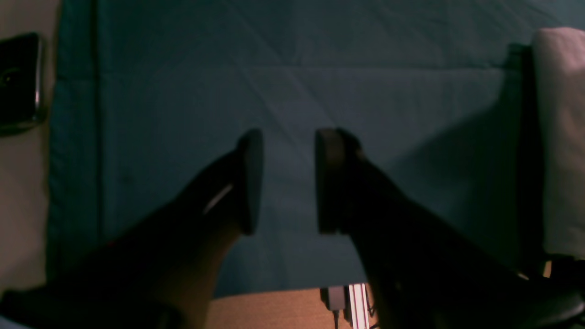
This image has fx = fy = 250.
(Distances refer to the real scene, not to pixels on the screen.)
distance from pixel (458, 54) to pixel (317, 311)? No need to be exact. 24 centimetres
Less than 30 centimetres from the camera: is that where pixel (167, 118) is? (yes/no) yes
distance camera pixel (317, 311)
No need to be exact. 19 centimetres
Say the depth of pixel (204, 30). No need to be exact. 19 centimetres
